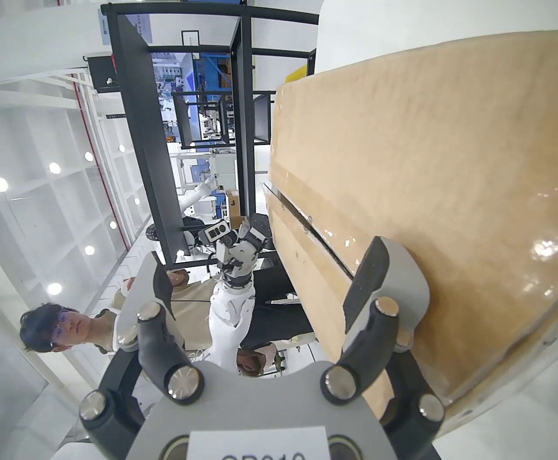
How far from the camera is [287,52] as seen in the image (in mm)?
837

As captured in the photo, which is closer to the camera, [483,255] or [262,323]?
[483,255]

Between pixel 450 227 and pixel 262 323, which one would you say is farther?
pixel 262 323

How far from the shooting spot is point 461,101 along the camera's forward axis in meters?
0.07

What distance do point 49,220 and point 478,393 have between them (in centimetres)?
505.8

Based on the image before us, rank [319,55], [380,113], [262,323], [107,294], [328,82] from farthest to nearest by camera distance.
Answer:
[107,294] → [262,323] → [319,55] → [328,82] → [380,113]

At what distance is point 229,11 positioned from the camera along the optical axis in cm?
50.3

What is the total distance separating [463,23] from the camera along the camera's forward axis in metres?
0.18

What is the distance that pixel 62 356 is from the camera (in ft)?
9.20

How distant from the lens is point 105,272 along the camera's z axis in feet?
14.24

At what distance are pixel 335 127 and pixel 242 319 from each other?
495mm

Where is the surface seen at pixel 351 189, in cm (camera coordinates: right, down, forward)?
(4.7, -2.2, 13.0)

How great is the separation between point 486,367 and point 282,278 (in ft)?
2.87

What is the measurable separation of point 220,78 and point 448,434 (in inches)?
145.16

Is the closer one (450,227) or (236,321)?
(450,227)

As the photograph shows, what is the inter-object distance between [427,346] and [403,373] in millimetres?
27

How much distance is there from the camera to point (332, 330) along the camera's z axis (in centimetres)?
17.5

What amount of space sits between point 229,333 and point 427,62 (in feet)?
1.89

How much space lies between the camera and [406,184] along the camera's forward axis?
0.301 feet

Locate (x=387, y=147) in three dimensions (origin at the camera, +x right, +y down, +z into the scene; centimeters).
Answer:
(5.4, -3.7, 10.0)

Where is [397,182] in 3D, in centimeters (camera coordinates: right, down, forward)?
(5.7, -2.0, 9.6)

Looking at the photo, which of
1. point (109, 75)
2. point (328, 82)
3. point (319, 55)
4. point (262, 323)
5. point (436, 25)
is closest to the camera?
point (328, 82)

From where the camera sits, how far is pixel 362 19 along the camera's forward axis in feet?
1.04
